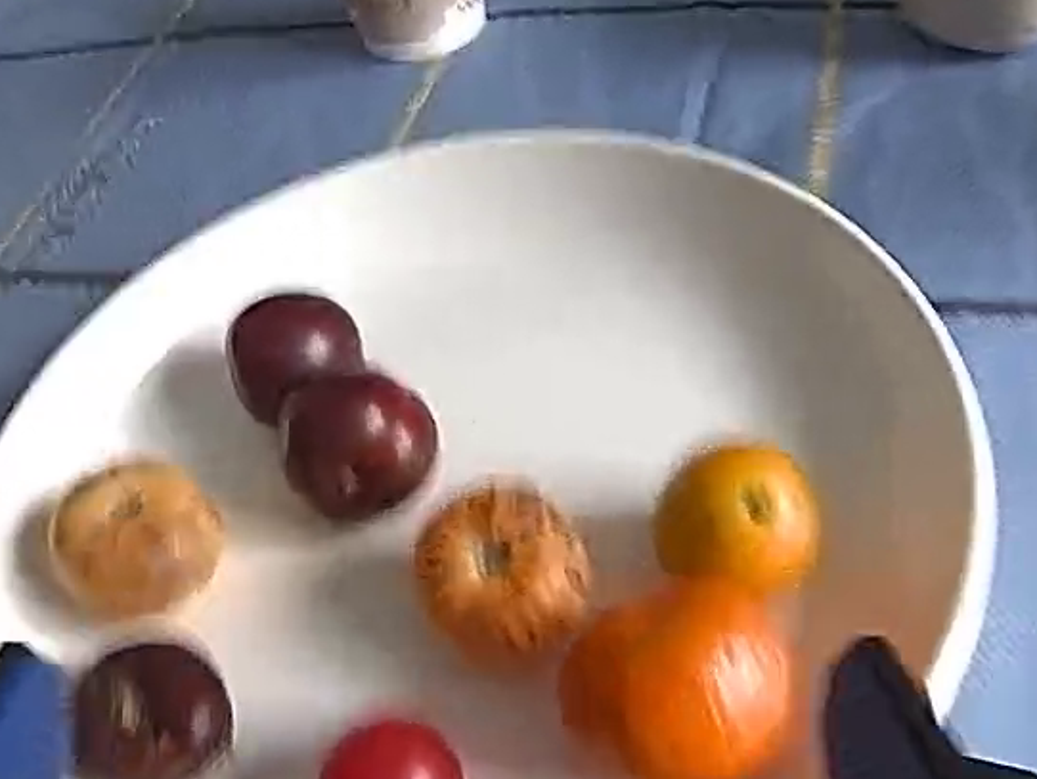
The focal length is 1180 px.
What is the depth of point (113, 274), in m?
0.42
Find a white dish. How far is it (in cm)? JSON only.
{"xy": [595, 307], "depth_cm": 33.6}
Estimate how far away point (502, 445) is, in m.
0.31
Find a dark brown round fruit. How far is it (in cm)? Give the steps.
Pixel: (362, 445)
Endpoints: (284, 456), (436, 437)
Apparent size = sqrt((436 - 284)^2 + (456 - 437)^2) = 153 px
True size: about 3.8 cm
Distance = focal length * true size / apparent size = 1180 * 3.8 / 153 = 29.3 cm
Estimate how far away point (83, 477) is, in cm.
29.5
